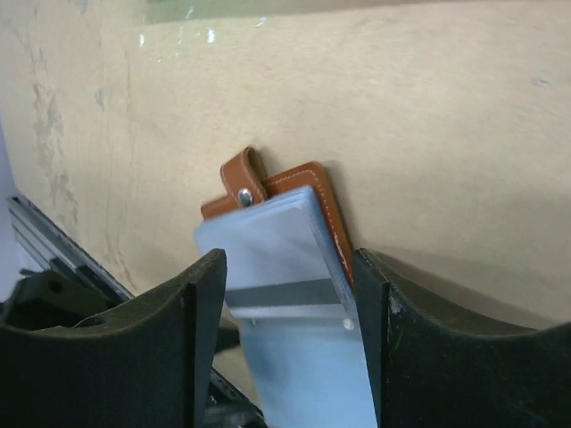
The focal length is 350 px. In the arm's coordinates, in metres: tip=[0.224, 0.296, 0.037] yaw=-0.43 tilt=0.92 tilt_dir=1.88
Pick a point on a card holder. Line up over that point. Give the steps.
Card holder: at (248, 187)
Going straight down, the gripper lands at: (304, 249)
Offset right in the image ~ -0.035 m
Offset up in the image ~ 0.025 m
Image right, in the arm's axes = (cos(yaw), sin(yaw)) = (cos(-0.43), sin(-0.43)) = (0.909, -0.417)
Image up, in the arm's axes = (-sin(yaw), cos(yaw)) = (0.417, 0.909)
Move = offset right * image right + offset up * image up = -0.035 * (0.909, -0.417) + 0.025 * (0.417, 0.909) = (-0.021, 0.037) m
Goal = tip + move = (0.224, 0.296) + (-0.021, 0.037) = (0.203, 0.333) m
Length of the move = sqrt((-0.021)**2 + 0.037**2) = 0.043 m
Lined up before the move (within 0.02 m)? 0.043 >= 0.02, so no
